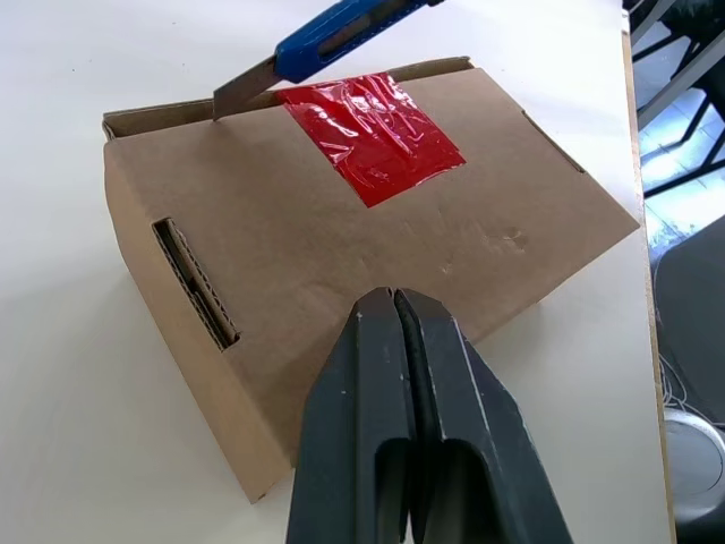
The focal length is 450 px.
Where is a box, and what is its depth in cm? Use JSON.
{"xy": [253, 248], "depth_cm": 10.3}
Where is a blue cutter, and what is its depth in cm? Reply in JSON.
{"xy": [343, 27], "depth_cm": 10.9}
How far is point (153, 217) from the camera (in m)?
0.101
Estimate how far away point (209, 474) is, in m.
0.115
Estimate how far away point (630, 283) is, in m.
0.198
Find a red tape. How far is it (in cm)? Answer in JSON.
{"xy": [364, 121], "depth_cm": 14.0}
